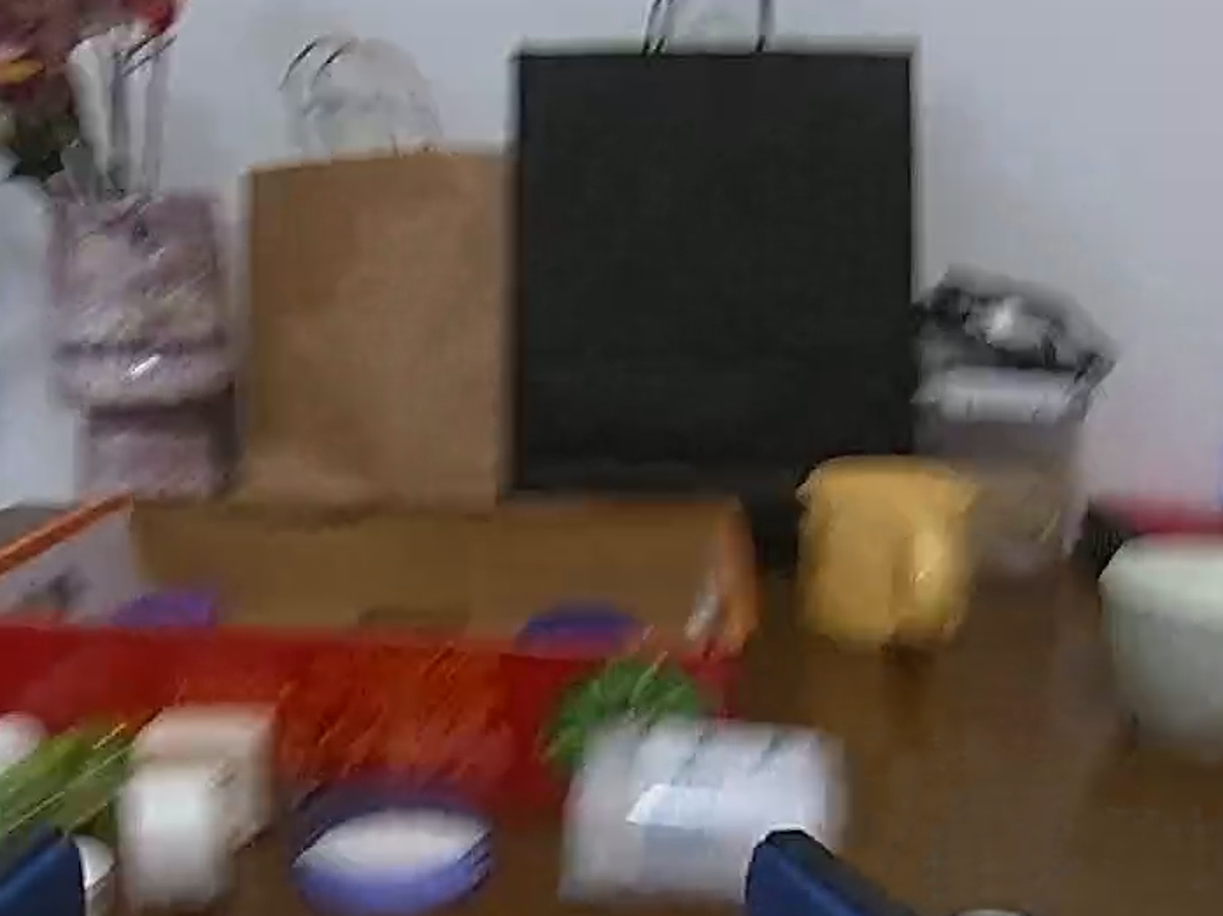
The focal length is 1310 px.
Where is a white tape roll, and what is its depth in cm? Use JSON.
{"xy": [176, 808], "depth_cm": 39.0}
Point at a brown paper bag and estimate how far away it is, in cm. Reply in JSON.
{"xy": [381, 261], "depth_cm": 85.5}
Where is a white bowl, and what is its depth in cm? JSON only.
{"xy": [1218, 634], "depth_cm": 45.4}
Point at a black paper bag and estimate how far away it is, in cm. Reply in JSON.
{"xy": [712, 214], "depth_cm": 73.8}
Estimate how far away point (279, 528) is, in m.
0.687
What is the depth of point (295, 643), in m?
0.458
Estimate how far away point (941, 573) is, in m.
0.580
